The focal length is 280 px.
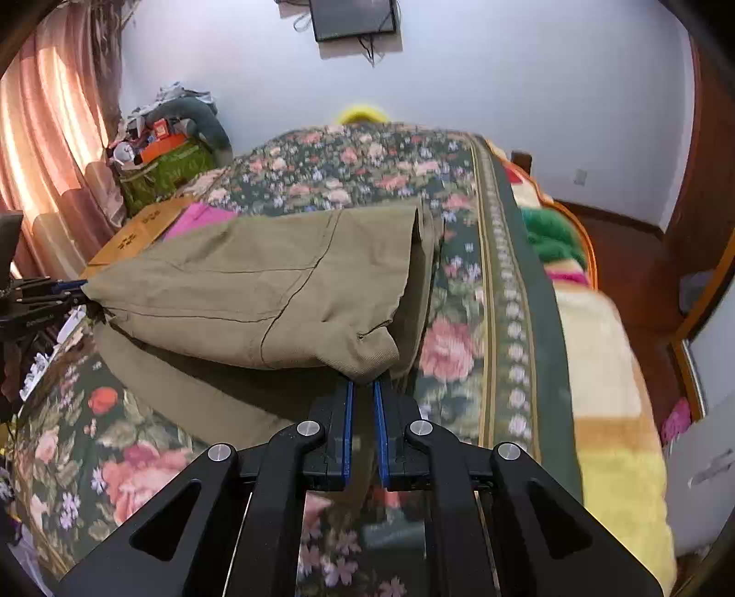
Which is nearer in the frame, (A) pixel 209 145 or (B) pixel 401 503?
(B) pixel 401 503

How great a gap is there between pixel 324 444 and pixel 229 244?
0.569 feet

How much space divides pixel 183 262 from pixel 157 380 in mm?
92

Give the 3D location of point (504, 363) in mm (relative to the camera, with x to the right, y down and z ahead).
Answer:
(98, 40, 172)

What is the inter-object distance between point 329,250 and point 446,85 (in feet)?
4.678

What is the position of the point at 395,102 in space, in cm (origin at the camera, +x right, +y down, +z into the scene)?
(18.3, -103.2, 117.7)

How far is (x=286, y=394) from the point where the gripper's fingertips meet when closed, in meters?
0.040

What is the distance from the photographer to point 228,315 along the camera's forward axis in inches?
5.77

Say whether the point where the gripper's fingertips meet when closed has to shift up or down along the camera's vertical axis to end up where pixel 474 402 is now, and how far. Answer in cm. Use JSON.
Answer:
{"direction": "down", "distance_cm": 2.5}

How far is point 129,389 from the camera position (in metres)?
0.137

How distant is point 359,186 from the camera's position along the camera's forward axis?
47.6 cm

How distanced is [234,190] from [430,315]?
0.622 meters

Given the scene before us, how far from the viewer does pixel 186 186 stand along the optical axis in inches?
38.37

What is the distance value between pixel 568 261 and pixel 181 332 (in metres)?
0.363

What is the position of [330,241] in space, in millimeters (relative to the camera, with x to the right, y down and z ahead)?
(-21, -45, 197)

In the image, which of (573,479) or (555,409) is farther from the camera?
(555,409)

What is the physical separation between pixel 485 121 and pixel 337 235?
1.450 metres

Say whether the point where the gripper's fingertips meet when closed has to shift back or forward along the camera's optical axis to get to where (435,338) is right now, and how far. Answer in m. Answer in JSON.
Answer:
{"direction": "forward", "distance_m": 0.079}

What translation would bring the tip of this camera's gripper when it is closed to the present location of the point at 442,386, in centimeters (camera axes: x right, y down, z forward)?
(5.3, 1.8, 4.7)

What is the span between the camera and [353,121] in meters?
1.283

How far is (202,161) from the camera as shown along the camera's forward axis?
142.9cm

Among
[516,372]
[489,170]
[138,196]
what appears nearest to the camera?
[516,372]

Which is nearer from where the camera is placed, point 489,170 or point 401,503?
point 401,503

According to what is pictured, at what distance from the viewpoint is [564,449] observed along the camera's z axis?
0.378ft

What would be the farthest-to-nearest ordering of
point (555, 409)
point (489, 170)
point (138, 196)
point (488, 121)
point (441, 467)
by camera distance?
point (138, 196)
point (488, 121)
point (489, 170)
point (555, 409)
point (441, 467)

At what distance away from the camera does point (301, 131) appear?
0.740 meters

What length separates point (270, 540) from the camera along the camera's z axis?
0.039 metres
